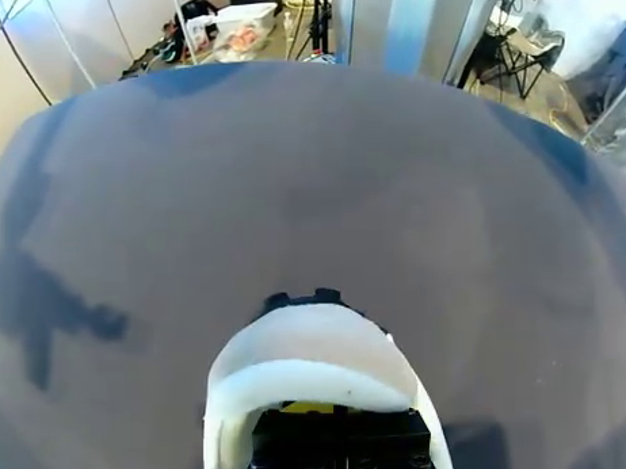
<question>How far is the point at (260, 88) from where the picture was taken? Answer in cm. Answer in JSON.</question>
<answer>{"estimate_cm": 27.1}</answer>
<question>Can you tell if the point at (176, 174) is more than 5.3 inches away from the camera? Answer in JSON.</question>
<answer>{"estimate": true}</answer>
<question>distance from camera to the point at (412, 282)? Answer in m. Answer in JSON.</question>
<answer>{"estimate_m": 0.177}</answer>
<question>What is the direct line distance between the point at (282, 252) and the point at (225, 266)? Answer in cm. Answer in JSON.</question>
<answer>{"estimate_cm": 4.0}</answer>
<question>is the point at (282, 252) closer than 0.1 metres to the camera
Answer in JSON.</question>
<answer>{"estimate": false}</answer>
